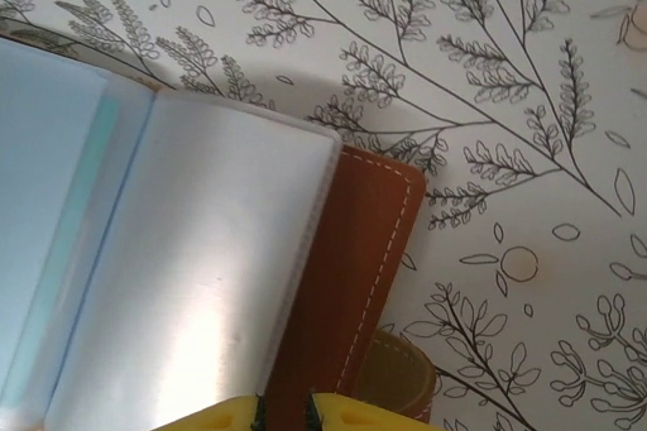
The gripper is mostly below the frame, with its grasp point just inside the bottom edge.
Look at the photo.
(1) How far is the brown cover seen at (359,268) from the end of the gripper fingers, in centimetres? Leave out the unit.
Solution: 4.3
